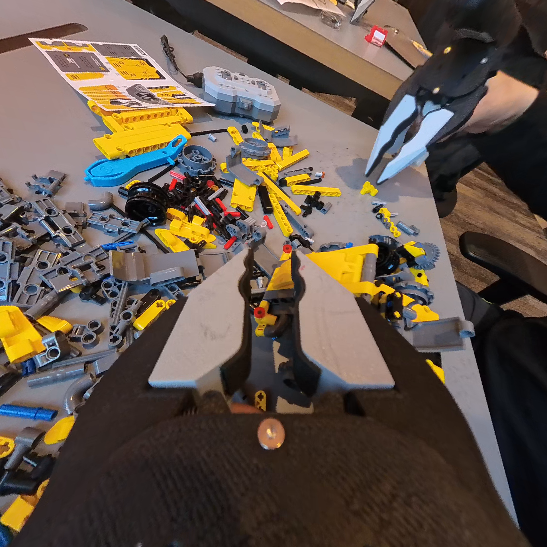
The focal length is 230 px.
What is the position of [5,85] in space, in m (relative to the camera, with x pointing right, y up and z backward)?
(-0.264, 0.185, -0.226)

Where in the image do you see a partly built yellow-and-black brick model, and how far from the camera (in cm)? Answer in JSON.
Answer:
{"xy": [340, 266], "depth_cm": 14.4}

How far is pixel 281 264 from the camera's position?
0.189 metres

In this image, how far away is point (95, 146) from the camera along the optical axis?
0.732 ft

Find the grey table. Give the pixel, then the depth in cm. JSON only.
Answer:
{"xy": [44, 127], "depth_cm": 21.6}

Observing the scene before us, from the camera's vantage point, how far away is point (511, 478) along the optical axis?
248 millimetres

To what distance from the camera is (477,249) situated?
424mm

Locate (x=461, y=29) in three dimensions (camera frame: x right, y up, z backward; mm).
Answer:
(183, 237, -223)

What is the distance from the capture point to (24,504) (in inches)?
4.00

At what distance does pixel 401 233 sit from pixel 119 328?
0.329 m

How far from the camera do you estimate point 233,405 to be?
0.146 meters

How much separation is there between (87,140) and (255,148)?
0.167 metres

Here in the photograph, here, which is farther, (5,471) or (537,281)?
(537,281)

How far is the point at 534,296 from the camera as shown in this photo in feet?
1.409

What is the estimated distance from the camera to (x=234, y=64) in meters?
0.414

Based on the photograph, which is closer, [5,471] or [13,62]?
[5,471]

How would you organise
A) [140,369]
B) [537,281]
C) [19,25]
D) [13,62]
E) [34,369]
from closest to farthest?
[140,369] < [34,369] < [13,62] < [19,25] < [537,281]

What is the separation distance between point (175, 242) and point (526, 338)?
0.458 metres

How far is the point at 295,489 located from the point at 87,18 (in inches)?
22.82
